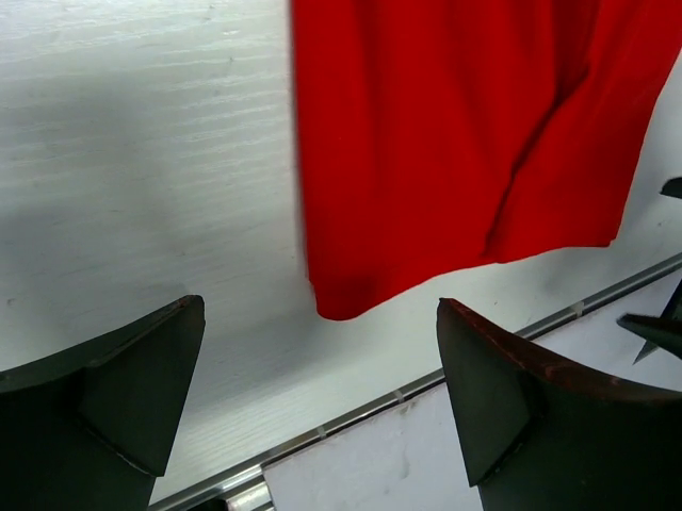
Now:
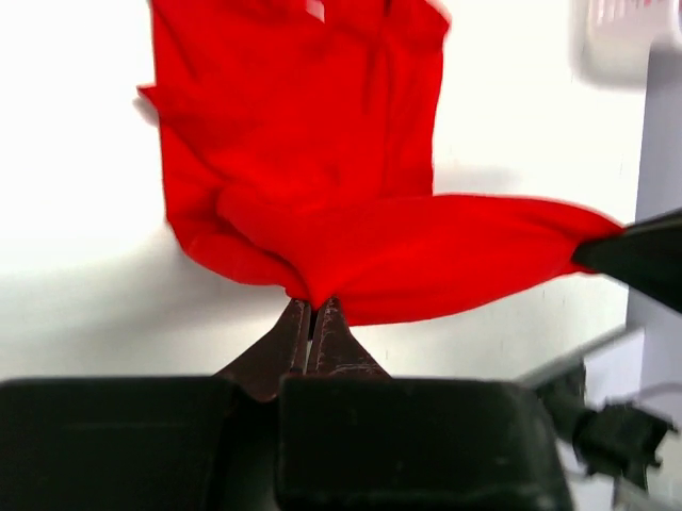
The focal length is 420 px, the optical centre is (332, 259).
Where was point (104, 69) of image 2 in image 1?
out of view
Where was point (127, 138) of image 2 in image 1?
out of view
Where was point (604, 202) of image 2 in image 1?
out of view
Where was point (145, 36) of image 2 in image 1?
out of view
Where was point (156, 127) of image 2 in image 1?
out of view
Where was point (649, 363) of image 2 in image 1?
out of view
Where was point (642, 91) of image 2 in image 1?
out of view
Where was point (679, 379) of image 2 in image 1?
out of view
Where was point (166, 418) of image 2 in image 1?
on the gripper
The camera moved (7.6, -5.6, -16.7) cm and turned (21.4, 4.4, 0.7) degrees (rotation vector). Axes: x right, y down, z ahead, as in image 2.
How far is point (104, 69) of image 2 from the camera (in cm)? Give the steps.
In image 1: out of view, so can't triangulate
Depth by eye ~ 26.2 cm
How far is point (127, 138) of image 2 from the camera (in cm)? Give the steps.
In image 1: out of view, so can't triangulate
Depth by eye ~ 27.4 cm
